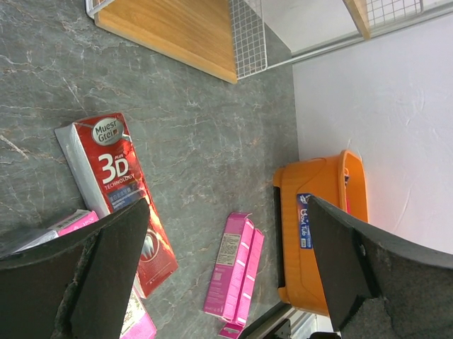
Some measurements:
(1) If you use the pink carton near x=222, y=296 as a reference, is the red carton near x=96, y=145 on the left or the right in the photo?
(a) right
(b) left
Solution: (b) left
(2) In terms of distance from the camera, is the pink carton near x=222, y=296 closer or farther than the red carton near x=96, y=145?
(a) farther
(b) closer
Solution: (a) farther
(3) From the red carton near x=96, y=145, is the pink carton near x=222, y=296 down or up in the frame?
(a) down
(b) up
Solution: (a) down
